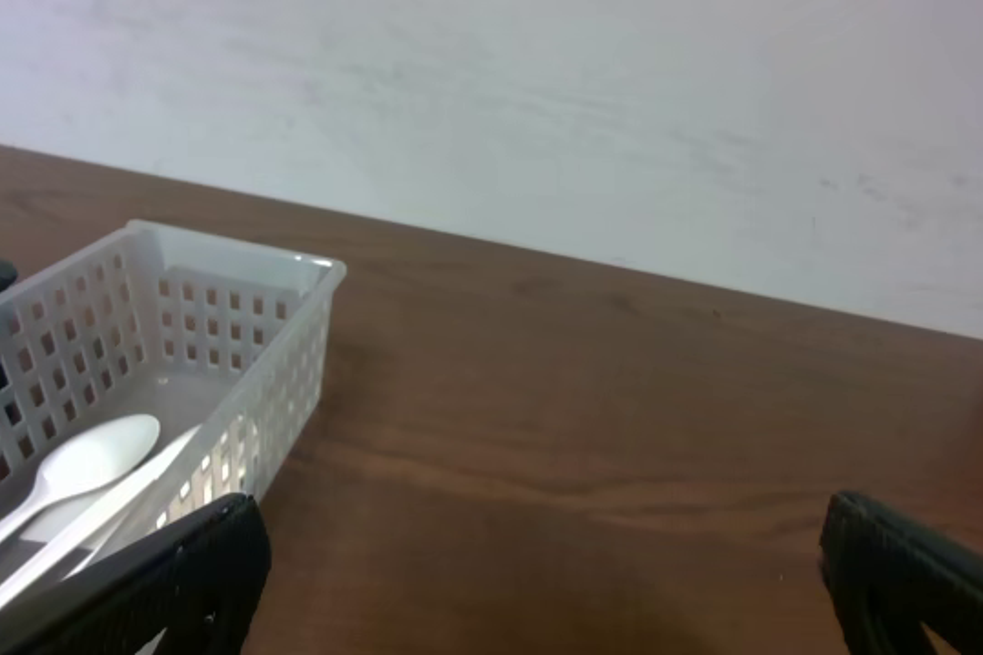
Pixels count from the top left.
**Question:** Are my finger tips less than 4.7 inches off from the white spoon at pixel (x=103, y=453)? Return a boolean.
**Answer:** False

**Question:** Should the jaws be shifted right to match up with the white basket at pixel (x=166, y=327)? Return a boolean.
**Answer:** False

**Question:** Along the approach vector, what's the offset from the TCP to the white basket at pixel (x=166, y=327)? A rough figure will do.
**Answer:** About 9 inches

